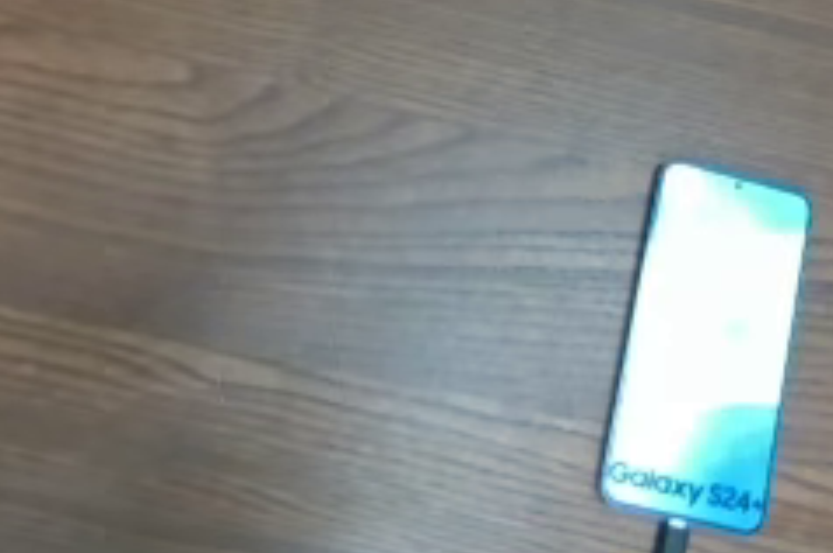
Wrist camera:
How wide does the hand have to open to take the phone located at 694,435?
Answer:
roughly 7.5 centimeters
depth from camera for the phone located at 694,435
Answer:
roughly 50.4 centimeters
